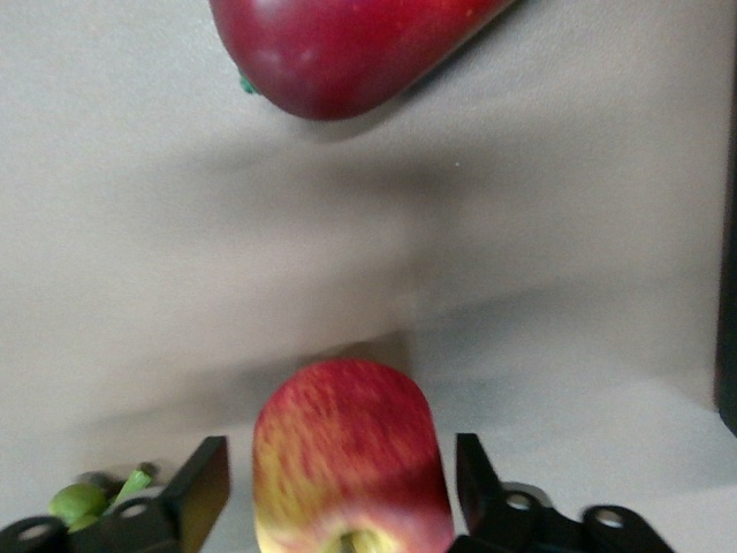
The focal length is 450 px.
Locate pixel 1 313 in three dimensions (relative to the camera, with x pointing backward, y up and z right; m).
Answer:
(-0.167, -0.012, -0.140)

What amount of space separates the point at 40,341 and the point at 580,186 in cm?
20.9

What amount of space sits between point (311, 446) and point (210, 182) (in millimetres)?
91

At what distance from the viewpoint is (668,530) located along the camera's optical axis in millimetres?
226

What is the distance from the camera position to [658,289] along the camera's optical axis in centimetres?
16.9

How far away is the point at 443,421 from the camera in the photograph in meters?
0.19

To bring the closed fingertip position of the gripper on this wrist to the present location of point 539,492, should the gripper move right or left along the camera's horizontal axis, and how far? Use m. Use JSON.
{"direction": "right", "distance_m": 0.057}

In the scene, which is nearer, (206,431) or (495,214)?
(495,214)

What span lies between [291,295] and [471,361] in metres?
0.08

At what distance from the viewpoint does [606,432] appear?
0.20 meters

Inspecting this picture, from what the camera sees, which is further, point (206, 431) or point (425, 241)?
point (206, 431)

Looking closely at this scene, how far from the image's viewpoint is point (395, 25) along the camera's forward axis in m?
0.09

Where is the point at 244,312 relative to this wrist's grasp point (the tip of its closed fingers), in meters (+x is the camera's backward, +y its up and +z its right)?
(-0.006, 0.050, -0.038)

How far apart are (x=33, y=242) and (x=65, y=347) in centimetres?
4.3

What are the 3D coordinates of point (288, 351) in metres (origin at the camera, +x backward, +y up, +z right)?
(-0.177, -0.028, -0.033)

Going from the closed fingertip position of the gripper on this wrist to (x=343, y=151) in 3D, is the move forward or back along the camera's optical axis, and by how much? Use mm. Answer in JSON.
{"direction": "back", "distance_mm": 18}

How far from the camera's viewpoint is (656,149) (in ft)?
0.48

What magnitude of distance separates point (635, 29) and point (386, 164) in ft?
0.28

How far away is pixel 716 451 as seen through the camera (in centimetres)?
20.4

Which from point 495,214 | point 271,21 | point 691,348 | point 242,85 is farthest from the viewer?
point 691,348

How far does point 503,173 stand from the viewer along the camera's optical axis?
0.15 m

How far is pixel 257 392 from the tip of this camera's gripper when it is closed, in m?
0.05

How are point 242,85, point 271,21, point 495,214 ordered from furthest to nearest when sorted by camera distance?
point 495,214
point 242,85
point 271,21

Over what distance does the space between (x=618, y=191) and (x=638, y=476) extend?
142 mm

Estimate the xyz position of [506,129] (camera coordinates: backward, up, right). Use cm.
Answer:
(-14.4, 4.9, 4.3)

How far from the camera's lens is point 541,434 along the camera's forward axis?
19.8 centimetres

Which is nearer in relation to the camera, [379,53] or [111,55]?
[379,53]
